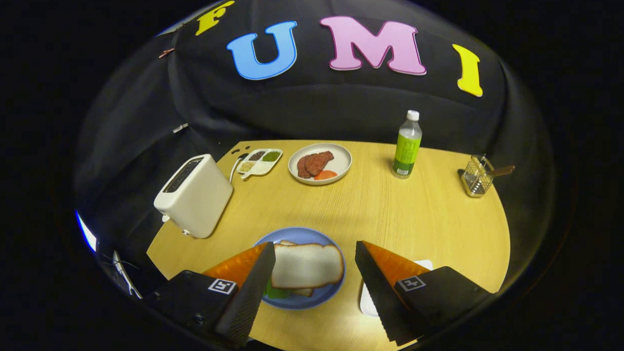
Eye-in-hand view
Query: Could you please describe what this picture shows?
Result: A two-fingered gripper reaches over a table holding a sandwich on a plate, a toaster, a dish of food, a bottle and a few other items, with colourful letters on a dark cloth behind.
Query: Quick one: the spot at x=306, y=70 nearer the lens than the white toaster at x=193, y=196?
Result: No.
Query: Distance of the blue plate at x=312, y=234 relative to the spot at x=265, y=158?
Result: About 15.6 inches.
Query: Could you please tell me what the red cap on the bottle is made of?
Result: The bottle's cap is actually white.
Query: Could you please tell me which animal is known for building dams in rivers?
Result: Beavers are known for building dams in rivers.
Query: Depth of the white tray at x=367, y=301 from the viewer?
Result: About 7.7 inches.
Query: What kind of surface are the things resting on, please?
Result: They are on a light wood-coloured table.
